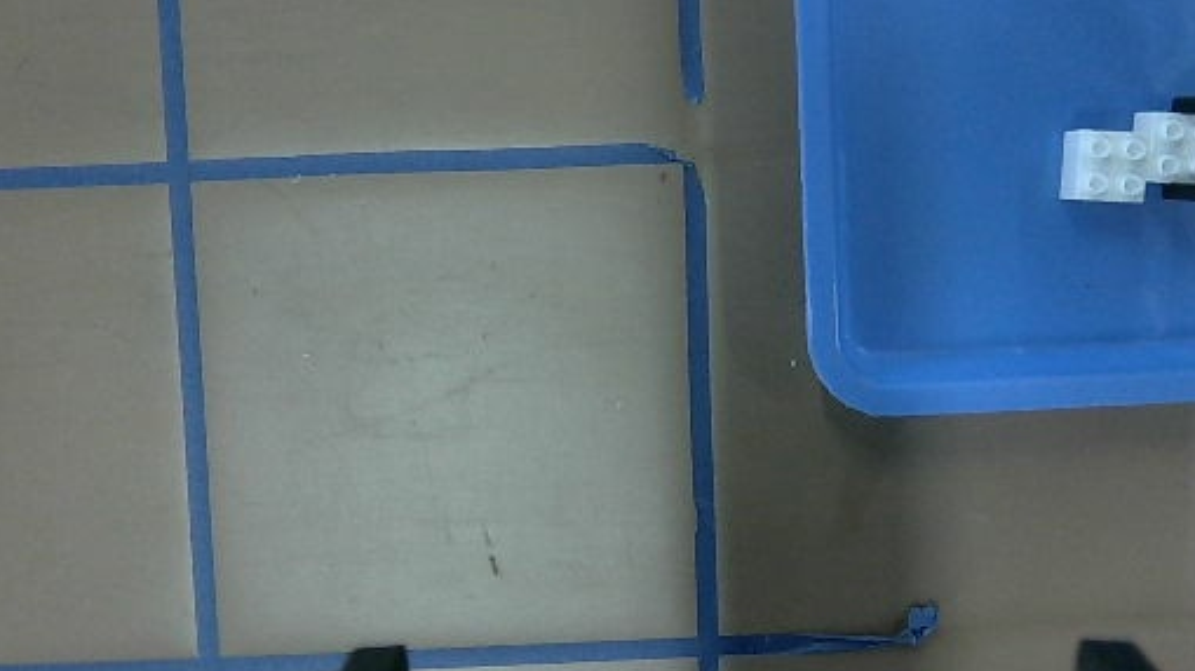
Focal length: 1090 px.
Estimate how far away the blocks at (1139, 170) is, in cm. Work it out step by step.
Physical size ≈ 4.1 cm
Edges: (1139, 113), (1139, 202)
Size in the image = 202 - 113 = 89 px
Depth = focal length × physical size / size in the image = 1090 × 4.1 / 89 = 50.2 cm
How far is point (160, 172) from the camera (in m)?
0.509
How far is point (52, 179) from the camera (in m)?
0.508
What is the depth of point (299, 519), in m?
0.521
